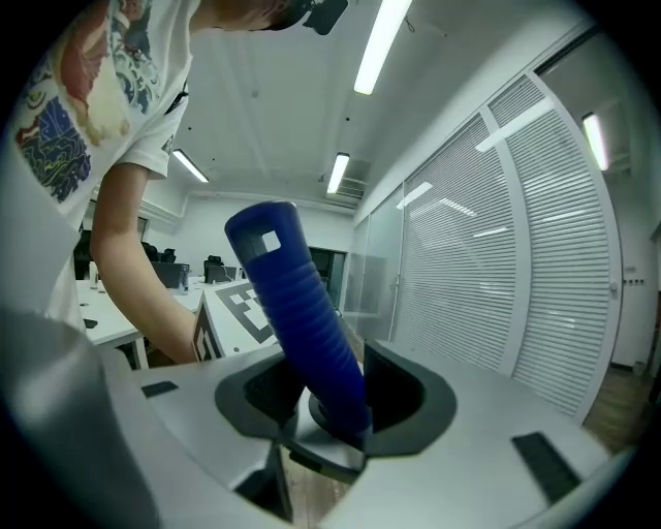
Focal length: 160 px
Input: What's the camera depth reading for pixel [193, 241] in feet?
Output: 11.7 ft.
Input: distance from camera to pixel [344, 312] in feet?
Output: 13.1 ft.
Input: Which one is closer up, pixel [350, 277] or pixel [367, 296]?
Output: Pixel [367, 296].
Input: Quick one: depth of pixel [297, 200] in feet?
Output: 12.8 ft.
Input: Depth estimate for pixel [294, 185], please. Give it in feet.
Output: 13.2 ft.
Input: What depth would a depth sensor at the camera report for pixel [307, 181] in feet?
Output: 12.8 ft.
